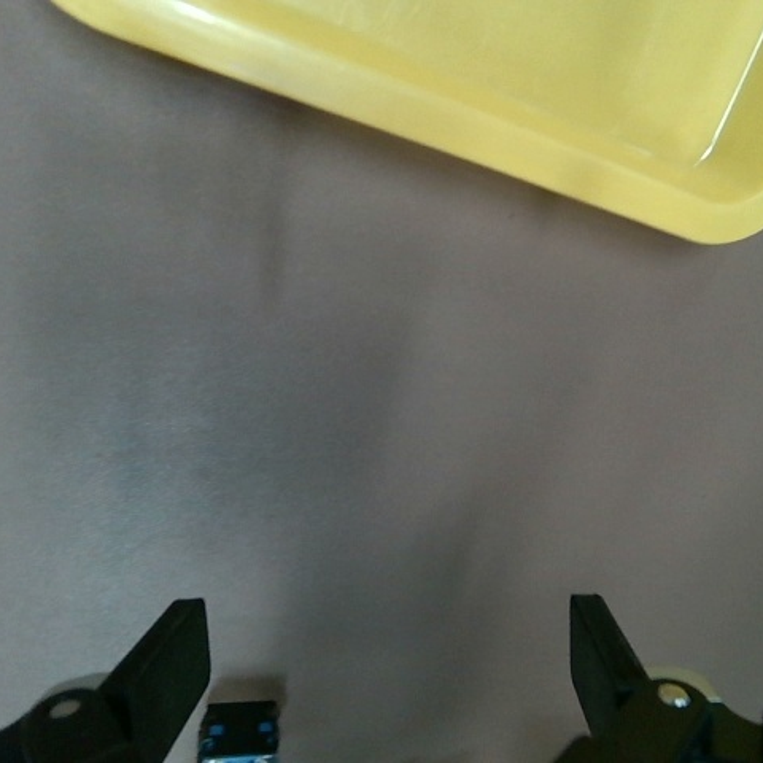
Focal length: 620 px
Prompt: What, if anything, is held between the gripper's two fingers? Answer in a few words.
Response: Nothing is gripped

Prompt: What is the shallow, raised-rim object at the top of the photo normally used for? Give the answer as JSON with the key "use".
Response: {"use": "holding or carrying items"}

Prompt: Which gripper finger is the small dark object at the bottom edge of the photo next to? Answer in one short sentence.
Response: The small dark object is next to the left gripper finger.

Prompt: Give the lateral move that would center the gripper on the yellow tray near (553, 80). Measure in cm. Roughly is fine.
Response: 5 right

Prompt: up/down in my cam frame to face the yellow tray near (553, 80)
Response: up

